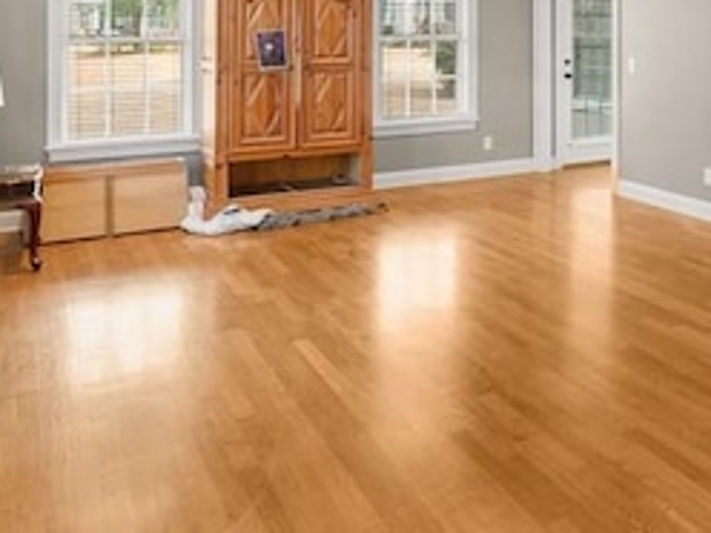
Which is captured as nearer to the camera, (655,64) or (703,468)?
(703,468)

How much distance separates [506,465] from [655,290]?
6.62 ft

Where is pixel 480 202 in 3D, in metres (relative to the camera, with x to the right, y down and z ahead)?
(1.02, -0.53, 6.86)

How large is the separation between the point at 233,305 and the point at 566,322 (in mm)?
1680

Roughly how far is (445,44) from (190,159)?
2.46 m

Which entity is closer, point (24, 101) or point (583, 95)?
point (24, 101)

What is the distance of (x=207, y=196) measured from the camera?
6.48 m

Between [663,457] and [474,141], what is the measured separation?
212 inches

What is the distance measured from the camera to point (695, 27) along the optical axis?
577 centimetres

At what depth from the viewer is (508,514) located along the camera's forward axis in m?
2.51

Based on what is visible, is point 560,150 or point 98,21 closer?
point 98,21

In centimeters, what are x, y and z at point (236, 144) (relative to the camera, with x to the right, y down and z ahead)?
(-82, -90, 639)

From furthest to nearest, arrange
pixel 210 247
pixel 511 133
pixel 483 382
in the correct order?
1. pixel 511 133
2. pixel 210 247
3. pixel 483 382

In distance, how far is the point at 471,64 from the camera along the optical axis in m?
7.63

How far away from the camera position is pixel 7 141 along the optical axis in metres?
6.35

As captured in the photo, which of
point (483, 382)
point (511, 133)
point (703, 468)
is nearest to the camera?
point (703, 468)

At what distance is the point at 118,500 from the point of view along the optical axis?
278cm

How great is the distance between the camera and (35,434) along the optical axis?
10.7 ft

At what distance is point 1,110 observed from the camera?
6.28m

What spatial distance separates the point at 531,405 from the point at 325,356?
99 centimetres

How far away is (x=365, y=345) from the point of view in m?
3.91

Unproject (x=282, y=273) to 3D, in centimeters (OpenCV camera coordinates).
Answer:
(-38, 2, 512)

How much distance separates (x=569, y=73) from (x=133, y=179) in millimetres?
4183
